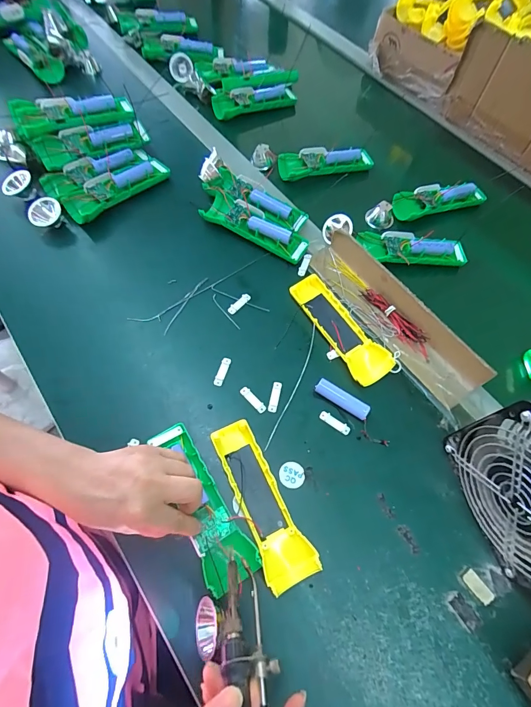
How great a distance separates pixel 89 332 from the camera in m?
0.472

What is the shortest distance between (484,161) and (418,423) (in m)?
0.613

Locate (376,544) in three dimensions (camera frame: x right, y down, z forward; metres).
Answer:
(0.113, 0.195, 0.371)

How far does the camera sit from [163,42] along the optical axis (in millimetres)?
791

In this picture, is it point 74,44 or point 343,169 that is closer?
point 343,169

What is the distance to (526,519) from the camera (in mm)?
317

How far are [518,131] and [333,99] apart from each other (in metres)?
0.705

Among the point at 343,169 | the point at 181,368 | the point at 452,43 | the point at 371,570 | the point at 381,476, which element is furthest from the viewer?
the point at 452,43

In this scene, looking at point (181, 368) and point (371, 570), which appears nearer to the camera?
point (371, 570)

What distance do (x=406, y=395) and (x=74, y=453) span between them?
0.368 metres

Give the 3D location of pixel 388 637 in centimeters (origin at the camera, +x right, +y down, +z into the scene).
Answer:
(11.4, 26.3, 33.6)

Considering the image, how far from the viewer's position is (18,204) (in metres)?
0.569

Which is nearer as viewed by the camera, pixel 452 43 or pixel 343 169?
pixel 343 169

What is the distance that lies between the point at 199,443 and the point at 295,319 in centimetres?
20.0

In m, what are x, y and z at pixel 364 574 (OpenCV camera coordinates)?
(0.098, 0.219, 0.358)

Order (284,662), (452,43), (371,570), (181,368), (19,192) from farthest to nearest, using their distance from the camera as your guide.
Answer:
(452,43)
(19,192)
(181,368)
(371,570)
(284,662)

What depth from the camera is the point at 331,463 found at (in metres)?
0.405

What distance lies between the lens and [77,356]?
45.0 centimetres

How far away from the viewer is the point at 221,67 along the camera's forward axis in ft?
2.435

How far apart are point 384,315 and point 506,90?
1.649 feet

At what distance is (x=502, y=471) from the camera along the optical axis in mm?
331

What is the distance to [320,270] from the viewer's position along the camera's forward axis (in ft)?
1.732

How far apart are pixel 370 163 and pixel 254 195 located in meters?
0.238
